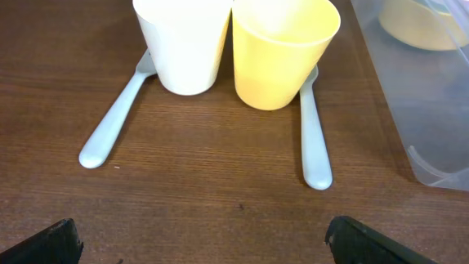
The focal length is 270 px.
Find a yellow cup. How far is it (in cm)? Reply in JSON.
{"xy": [286, 20], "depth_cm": 22.3}
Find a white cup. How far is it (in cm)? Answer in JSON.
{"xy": [186, 50], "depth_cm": 20.1}
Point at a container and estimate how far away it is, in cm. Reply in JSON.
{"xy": [413, 21], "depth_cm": 26.9}
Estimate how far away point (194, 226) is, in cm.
19.0
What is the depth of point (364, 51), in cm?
29.5
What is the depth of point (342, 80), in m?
0.270
